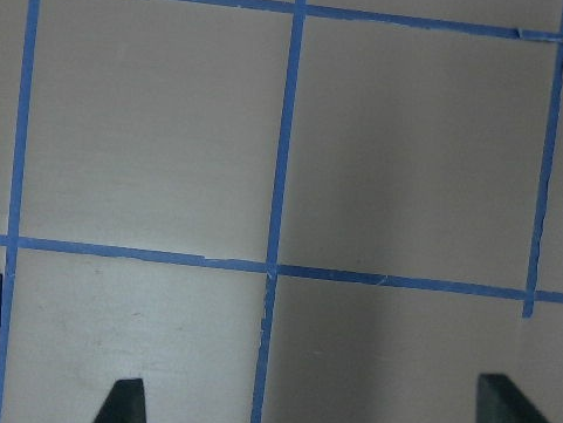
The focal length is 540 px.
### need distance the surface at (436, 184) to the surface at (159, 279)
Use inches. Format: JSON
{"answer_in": 10.6}

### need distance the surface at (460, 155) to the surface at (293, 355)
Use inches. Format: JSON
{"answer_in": 9.5}

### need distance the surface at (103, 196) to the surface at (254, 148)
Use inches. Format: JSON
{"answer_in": 5.7}

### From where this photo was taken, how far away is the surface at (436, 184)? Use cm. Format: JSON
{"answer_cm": 50.6}

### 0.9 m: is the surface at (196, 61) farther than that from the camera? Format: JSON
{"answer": false}

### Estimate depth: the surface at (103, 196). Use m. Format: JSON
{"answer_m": 0.493}

